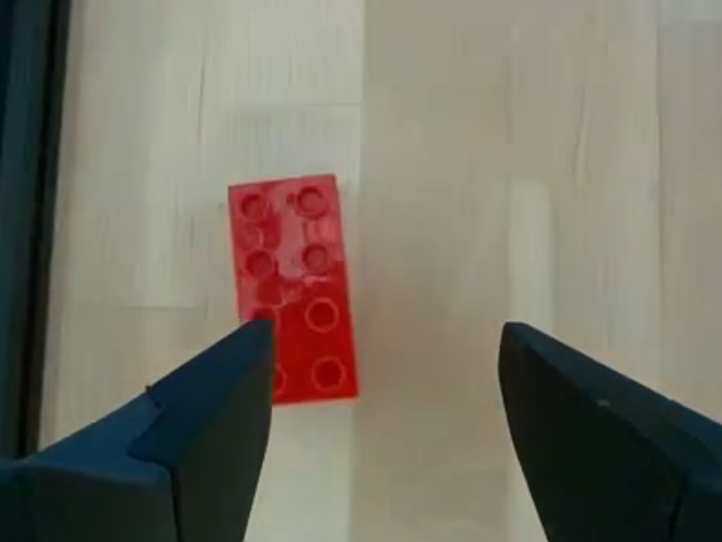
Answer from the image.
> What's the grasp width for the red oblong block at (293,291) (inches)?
1.2 inches
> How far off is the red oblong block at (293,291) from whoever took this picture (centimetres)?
16.8 centimetres
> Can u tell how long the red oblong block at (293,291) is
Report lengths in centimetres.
6.3 centimetres
